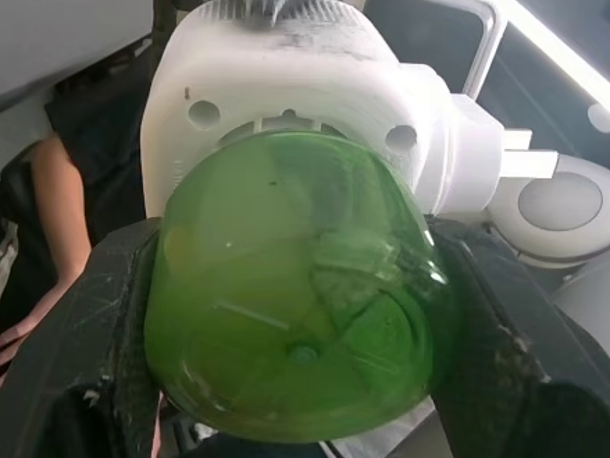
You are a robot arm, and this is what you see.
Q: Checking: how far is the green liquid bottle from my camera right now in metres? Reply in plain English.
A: The camera's distance to the green liquid bottle comes out to 0.069 metres.
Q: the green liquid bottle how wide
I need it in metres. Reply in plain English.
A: The width across the green liquid bottle works out to 0.039 metres.
